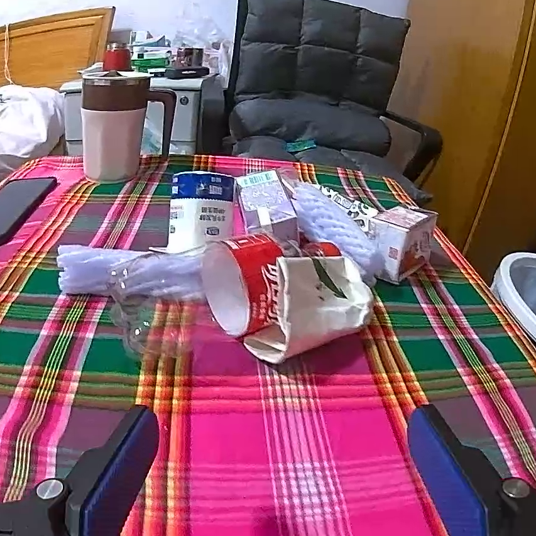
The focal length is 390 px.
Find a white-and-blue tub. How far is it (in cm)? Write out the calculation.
Location: (200, 211)
Opposite edges: (198, 247), (204, 171)
Apparent span = √((204 - 198)² + (247 - 171)²) = 76 px
Actual span ≈ 5.5 cm
Distance = focal length · actual span / apparent span = 390 · 5.5 / 76 = 28.2 cm
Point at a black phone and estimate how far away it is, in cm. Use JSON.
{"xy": [4, 211], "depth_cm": 33.4}
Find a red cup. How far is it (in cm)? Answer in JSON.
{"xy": [249, 280], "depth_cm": 21.1}
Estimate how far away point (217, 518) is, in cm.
14.9
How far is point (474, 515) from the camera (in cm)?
6.7
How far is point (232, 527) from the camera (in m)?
0.147
